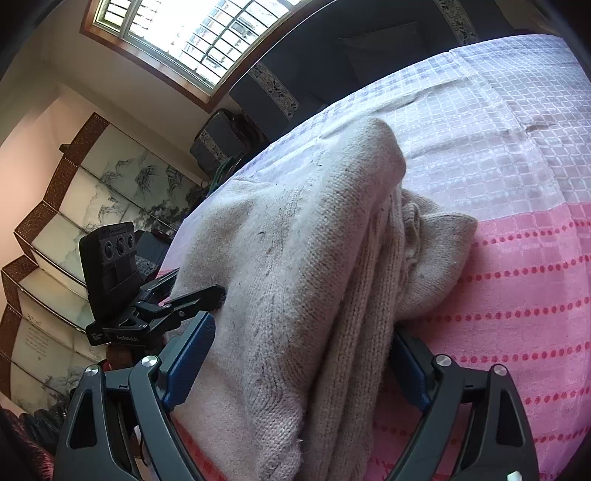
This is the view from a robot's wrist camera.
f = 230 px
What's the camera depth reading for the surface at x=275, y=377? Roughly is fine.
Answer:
The depth is 7 centimetres.
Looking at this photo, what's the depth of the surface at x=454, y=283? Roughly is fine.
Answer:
Looks like 9 centimetres.
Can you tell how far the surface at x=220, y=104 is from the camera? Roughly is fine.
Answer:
It's about 130 centimetres away.
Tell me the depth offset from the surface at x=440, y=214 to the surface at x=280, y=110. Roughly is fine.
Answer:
99 centimetres more distance.
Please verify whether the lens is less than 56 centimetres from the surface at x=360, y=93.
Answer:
Yes.
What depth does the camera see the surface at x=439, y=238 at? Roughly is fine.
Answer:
It's about 9 centimetres away.
